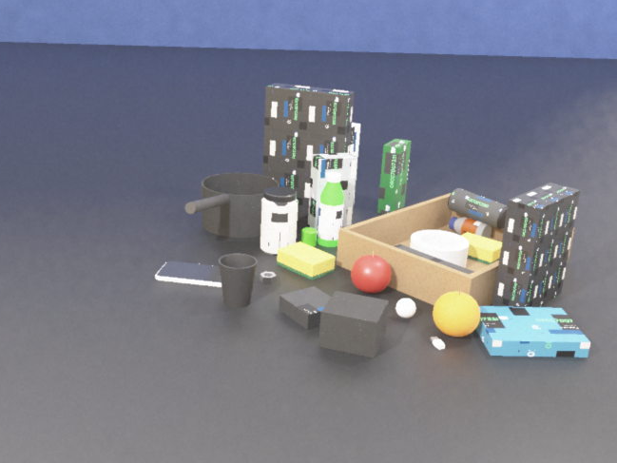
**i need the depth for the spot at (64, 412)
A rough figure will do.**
0.9 m.

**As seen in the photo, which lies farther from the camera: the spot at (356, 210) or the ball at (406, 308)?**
The spot at (356, 210).

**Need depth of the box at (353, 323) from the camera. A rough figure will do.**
1.1 m.

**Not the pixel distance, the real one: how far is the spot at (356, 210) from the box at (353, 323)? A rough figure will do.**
0.7 m.

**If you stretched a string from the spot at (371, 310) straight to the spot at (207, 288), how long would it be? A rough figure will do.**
0.3 m.

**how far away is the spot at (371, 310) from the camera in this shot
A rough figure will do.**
1.1 m.

